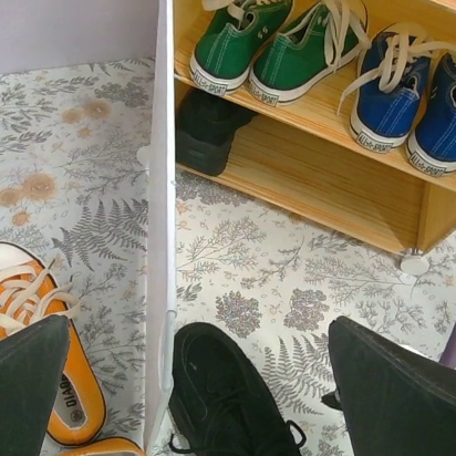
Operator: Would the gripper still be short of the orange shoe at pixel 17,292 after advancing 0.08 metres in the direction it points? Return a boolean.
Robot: True
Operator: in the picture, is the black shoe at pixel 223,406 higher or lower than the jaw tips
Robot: Lower.
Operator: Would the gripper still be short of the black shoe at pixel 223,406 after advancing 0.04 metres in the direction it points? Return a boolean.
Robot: True
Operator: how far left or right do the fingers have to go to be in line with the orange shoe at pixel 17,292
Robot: Left: 19.7 centimetres.
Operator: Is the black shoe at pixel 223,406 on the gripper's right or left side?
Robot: Right.
